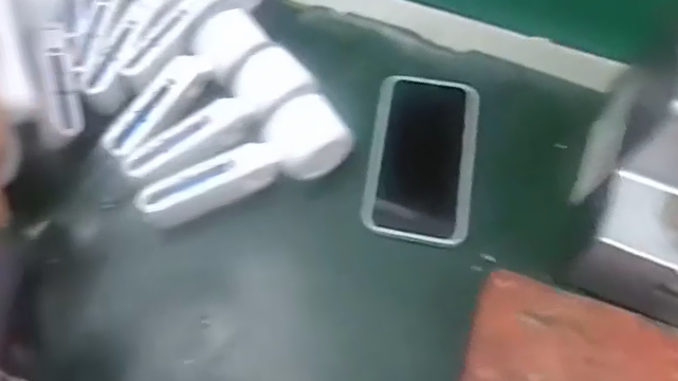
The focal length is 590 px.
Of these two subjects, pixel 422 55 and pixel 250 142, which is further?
pixel 422 55

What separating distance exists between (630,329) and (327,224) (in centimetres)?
20.6

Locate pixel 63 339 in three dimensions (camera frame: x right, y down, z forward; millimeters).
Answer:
(-200, 108, 410)

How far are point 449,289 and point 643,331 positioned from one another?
11.8 cm

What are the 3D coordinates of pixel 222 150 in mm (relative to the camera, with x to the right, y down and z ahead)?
(-92, -31, 452)

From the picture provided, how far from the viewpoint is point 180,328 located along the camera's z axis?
0.426m

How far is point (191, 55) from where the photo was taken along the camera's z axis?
478mm

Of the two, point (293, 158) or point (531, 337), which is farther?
point (293, 158)

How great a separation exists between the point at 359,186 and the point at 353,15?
17.9 centimetres

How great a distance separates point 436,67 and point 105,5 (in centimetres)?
30.1

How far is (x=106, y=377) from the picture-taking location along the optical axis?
1.321 feet

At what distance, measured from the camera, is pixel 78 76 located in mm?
472

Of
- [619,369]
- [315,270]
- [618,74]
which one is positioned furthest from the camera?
[618,74]

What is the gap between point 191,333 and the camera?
1.395ft

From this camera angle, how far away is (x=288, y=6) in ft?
1.826

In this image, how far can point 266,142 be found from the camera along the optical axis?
0.459 m

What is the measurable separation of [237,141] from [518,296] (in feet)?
0.746

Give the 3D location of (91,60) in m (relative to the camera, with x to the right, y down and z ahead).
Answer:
(-0.213, -0.112, 0.480)

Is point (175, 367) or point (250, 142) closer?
point (175, 367)

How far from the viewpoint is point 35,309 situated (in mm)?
412

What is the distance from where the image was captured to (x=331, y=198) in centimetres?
47.1

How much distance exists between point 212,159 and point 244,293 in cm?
10.5

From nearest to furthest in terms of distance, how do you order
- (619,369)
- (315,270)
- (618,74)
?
(619,369) < (315,270) < (618,74)
